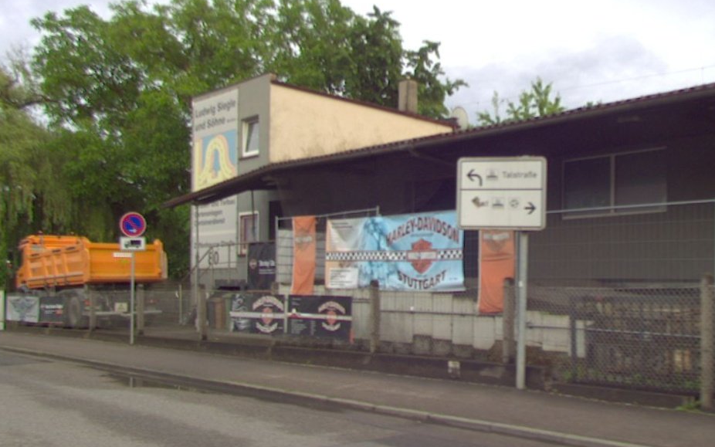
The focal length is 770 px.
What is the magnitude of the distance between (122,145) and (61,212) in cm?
415

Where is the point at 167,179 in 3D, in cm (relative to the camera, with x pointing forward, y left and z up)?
(3520, 819, 180)

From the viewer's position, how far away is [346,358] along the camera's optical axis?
45.5 feet

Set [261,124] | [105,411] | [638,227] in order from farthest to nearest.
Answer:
[261,124] → [638,227] → [105,411]

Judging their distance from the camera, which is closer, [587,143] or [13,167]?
[587,143]

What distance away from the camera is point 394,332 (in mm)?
14548

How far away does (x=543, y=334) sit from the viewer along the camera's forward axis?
11.8 metres

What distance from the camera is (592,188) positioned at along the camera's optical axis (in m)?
16.2

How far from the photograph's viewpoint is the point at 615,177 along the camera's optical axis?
15.8 metres

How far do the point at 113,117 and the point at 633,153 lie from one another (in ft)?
114

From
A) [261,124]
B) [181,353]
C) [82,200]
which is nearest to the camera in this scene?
[181,353]

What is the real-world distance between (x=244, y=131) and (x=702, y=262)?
1724 cm

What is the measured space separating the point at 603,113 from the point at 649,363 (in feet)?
12.7

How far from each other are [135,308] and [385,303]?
1461 centimetres

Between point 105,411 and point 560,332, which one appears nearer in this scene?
point 105,411

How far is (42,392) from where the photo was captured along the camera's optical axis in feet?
42.0

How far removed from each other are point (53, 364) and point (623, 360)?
1350cm

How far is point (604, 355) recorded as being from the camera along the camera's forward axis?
10.8 metres

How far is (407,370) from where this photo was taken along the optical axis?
1261 centimetres

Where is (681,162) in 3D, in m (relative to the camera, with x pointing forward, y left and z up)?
(14.58, -6.35, 1.18)

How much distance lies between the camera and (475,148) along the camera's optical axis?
16563mm

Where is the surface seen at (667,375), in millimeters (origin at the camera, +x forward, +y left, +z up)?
(9939, -4208, -2000)
